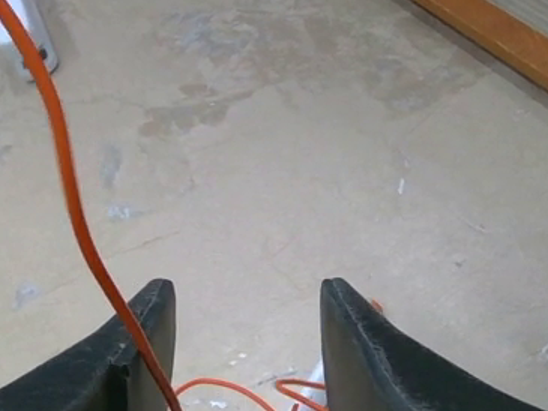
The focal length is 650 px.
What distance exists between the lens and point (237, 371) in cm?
30.0

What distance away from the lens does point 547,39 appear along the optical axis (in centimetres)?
33.6

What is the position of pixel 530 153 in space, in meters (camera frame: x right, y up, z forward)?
(0.126, 0.025, 0.325)

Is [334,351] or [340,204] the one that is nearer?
[334,351]

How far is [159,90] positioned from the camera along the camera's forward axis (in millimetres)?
428

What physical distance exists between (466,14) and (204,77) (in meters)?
0.164

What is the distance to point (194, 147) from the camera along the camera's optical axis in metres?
0.390

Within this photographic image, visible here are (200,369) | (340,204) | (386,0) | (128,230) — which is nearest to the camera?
(200,369)

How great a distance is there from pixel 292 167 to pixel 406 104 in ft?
0.237

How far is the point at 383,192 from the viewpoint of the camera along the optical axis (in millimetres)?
336

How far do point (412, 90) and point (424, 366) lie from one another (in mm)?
296

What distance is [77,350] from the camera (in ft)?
0.323

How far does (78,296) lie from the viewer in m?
0.350

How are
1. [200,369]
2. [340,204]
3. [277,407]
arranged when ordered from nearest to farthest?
1. [277,407]
2. [200,369]
3. [340,204]

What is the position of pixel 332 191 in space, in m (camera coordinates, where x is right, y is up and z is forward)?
(0.030, 0.007, 0.344)

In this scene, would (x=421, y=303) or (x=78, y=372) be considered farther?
(x=421, y=303)

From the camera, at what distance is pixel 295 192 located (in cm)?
35.0

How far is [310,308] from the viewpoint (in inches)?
12.13

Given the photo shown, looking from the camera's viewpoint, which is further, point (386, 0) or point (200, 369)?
point (386, 0)

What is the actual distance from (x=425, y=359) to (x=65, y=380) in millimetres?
51

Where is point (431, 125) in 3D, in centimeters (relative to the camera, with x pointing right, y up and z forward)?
(8.4, 4.3, 35.2)

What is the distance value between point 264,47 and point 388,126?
111 mm

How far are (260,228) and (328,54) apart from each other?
0.128 metres
